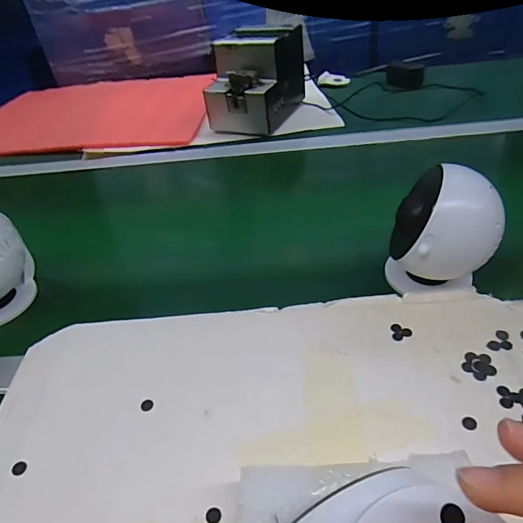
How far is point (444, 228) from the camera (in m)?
0.362
